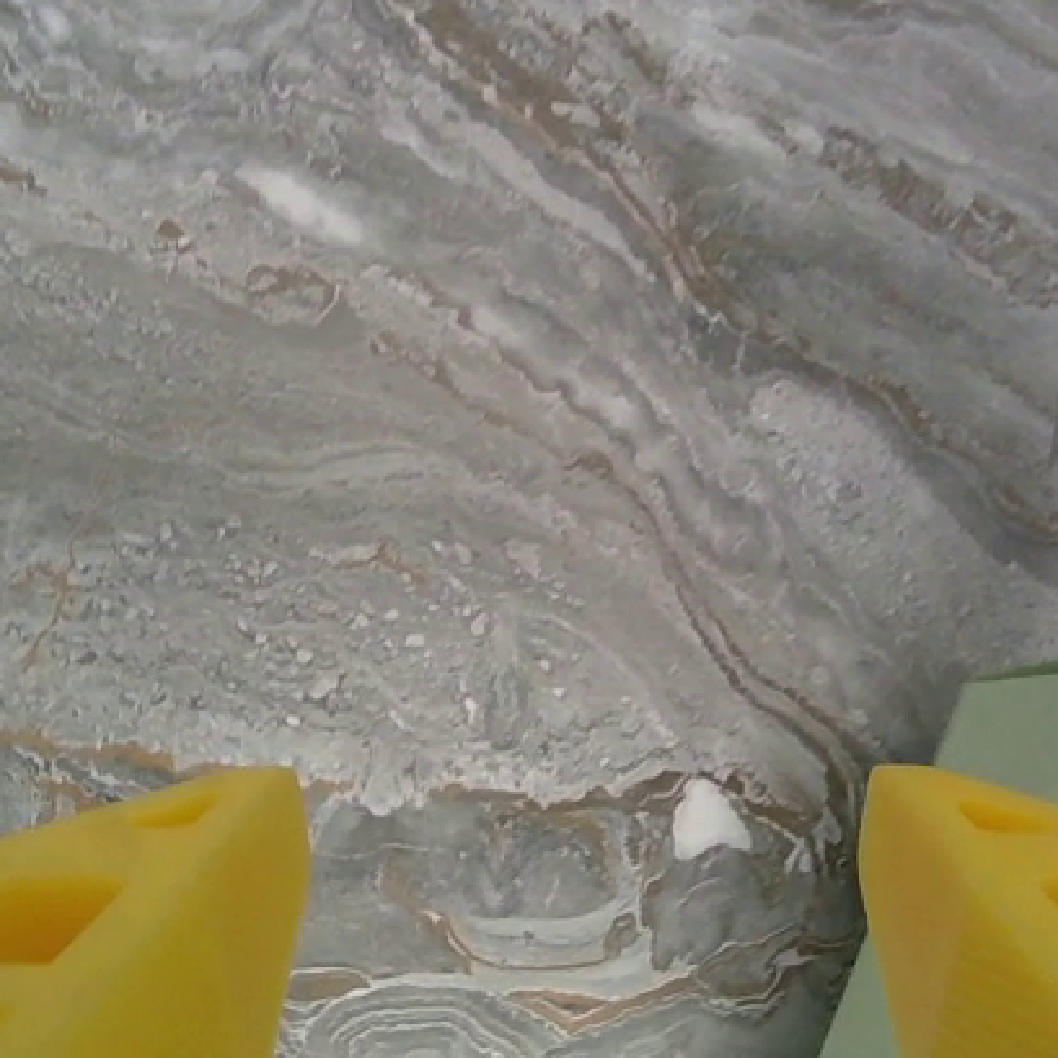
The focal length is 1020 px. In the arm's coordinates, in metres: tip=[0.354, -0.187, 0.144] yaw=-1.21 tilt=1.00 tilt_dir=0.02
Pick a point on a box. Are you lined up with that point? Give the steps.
Box: at (1048, 730)
Spot straight below the gripper: (280, 893)
Gap right in the image ≈ 0.173 m
Gap up in the image ≈ 0.039 m
Image right, in the arm's axes = (cos(yaw), sin(yaw)) = (cos(-1.21), sin(-1.21)) = (0.353, -0.936)
Image up, in the arm's axes = (-sin(yaw), cos(yaw)) = (0.936, 0.353)
Move = gap right * image right + gap up * image up = 0.173 * (0.353, -0.936) + 0.039 * (0.936, 0.353) = (0.098, -0.148) m
New position = tip + move = (0.354, -0.187) + (0.098, -0.148) = (0.452, -0.335) m
Distance to move = sqrt(0.098^2 + (-0.148)^2) = 0.178 m
Lined up (within 0.02 m)? 0.178 >= 0.02, so no
